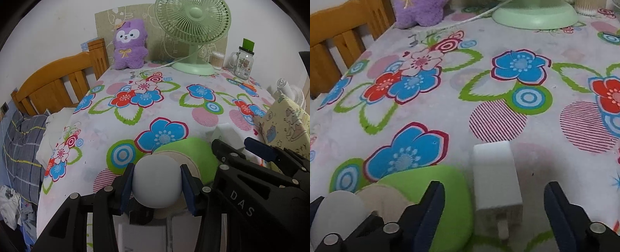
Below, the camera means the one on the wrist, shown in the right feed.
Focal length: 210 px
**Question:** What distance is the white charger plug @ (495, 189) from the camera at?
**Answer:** 0.12 metres

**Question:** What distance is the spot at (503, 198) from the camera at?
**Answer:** 0.11 metres

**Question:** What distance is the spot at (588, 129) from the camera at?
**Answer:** 0.17 metres

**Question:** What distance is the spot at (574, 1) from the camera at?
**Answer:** 0.37 metres

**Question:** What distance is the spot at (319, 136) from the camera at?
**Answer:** 0.25 metres

